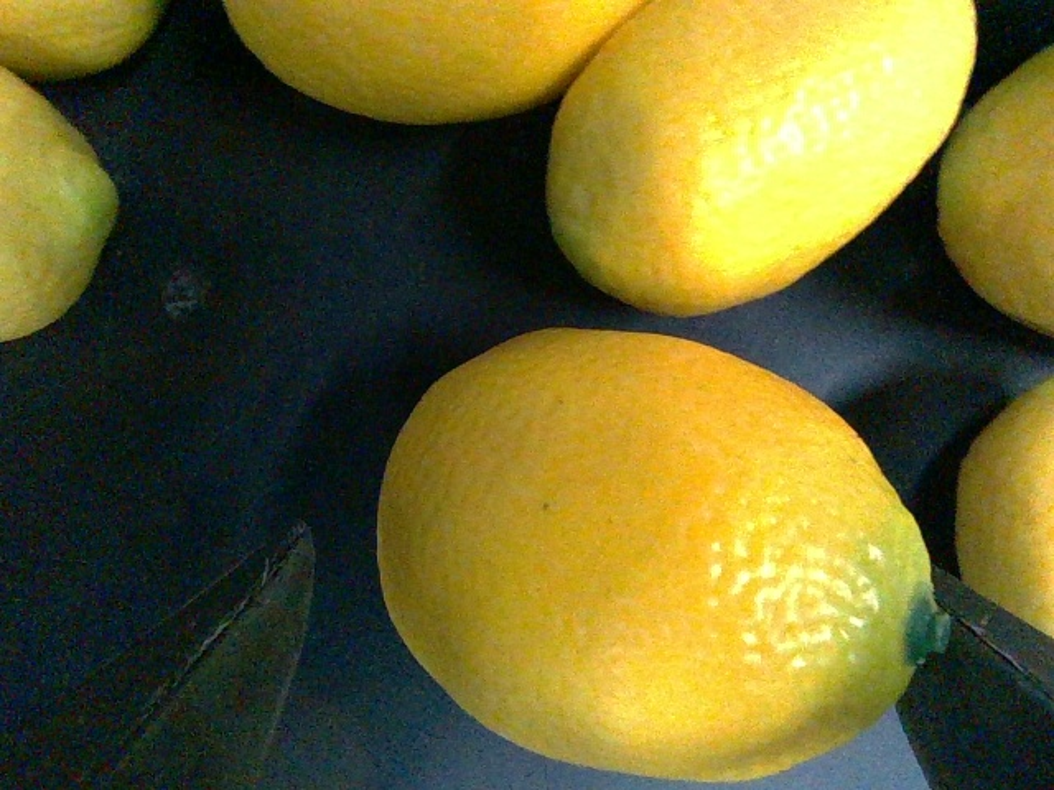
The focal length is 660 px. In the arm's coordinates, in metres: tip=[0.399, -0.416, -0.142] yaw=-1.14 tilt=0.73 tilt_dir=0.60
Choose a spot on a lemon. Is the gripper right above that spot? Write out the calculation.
Lemon: pixel (643, 552)
Spot straight below the gripper: (579, 550)
Offset right in the image ≈ 0.009 m
Offset up in the image ≈ 0.000 m
Image right, in the arm's axes = (cos(yaw), sin(yaw)) = (cos(-1.14), sin(-1.14)) = (0.418, -0.909)
Image up, in the arm's axes = (-sin(yaw), cos(yaw)) = (0.909, 0.418)
Move = offset right × image right + offset up × image up = 0.009 × (0.418, -0.909) + 0.000 × (0.909, 0.418) = (0.004, -0.008) m
Goal = tip + move = (0.399, -0.416) + (0.004, -0.008) = (0.403, -0.424) m
Length of the move = √(0.004² + (-0.008)²) = 0.009 m
Lined up (within 0.02 m)? 0.009 < 0.02, so yes
